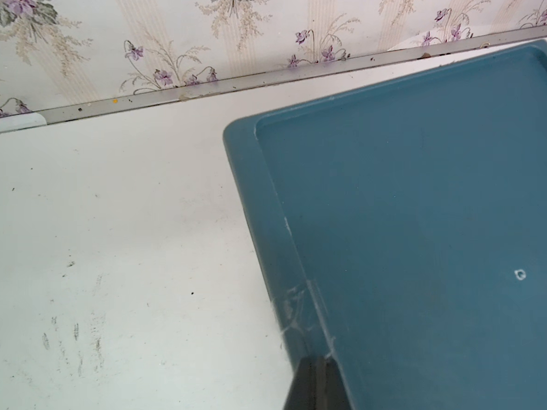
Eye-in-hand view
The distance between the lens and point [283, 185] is 14.1 centimetres.
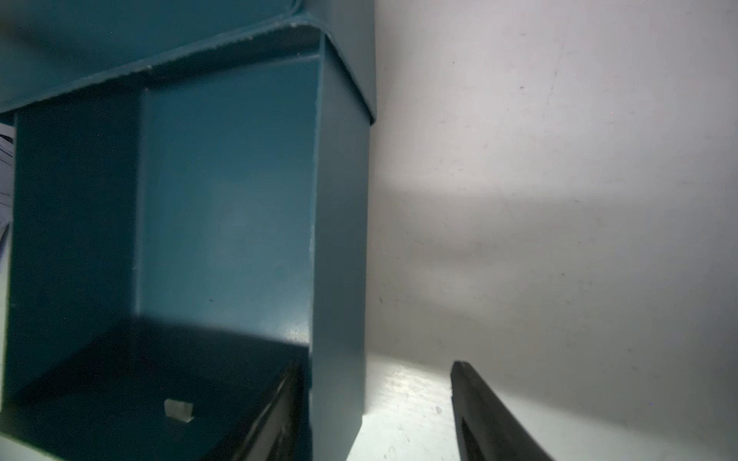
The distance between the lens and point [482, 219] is 12.8 centimetres.
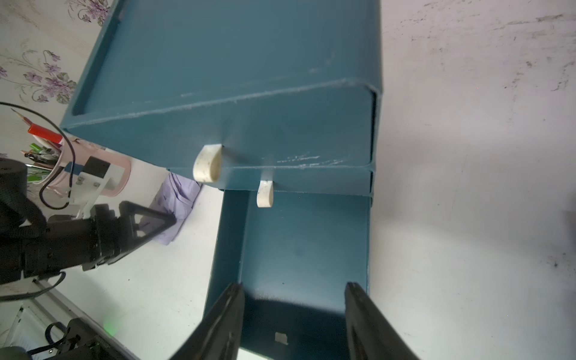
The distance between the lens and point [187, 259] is 33.3 centimetres.
